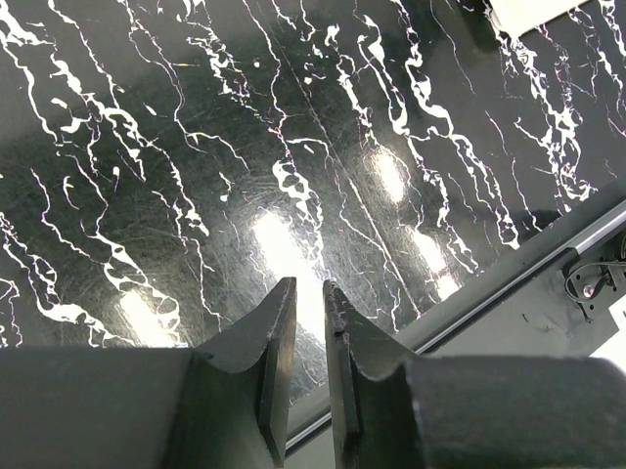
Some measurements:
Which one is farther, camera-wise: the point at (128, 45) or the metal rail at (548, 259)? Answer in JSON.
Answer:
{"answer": "metal rail at (548, 259)"}
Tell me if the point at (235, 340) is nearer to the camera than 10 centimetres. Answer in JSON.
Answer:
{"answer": true}
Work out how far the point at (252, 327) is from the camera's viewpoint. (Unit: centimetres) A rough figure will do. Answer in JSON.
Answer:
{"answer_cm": 9}
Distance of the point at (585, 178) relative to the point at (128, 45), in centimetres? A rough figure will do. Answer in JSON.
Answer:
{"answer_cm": 50}
